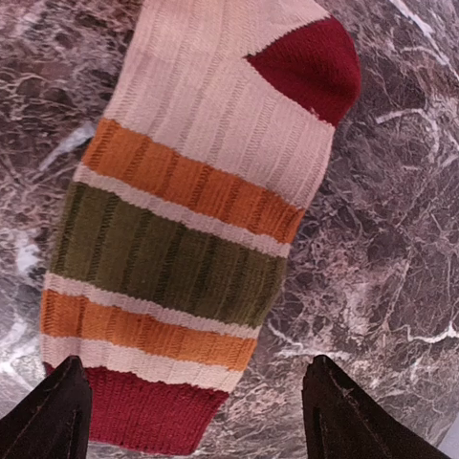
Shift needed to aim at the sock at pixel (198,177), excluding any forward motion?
right 0.001 metres; up 0.056 metres

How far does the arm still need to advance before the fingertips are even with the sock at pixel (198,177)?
0.044 metres

